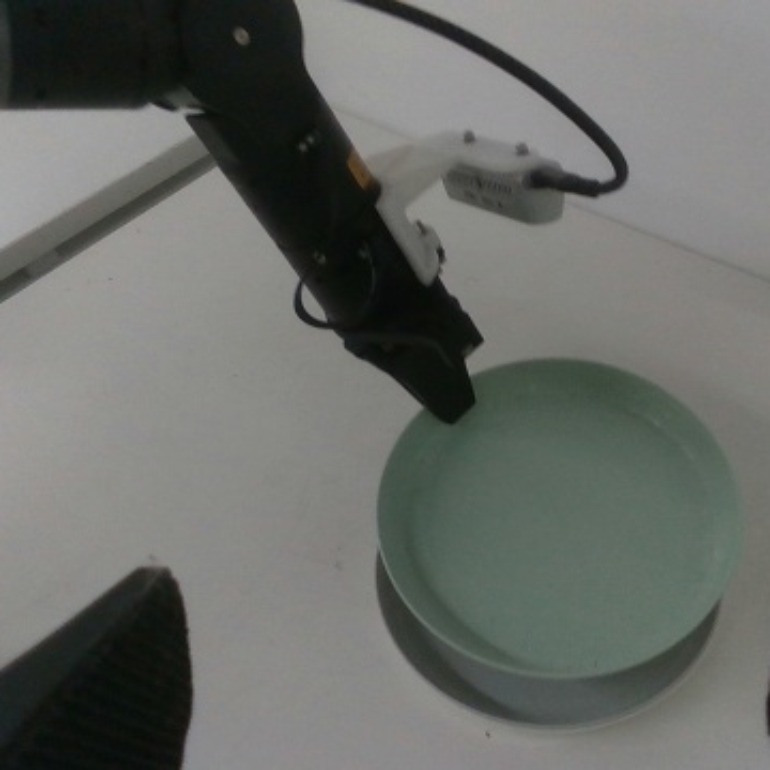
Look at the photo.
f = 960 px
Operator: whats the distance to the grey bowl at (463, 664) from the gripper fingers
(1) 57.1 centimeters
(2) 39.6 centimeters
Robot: (2)
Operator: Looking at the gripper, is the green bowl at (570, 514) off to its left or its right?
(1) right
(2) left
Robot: (1)
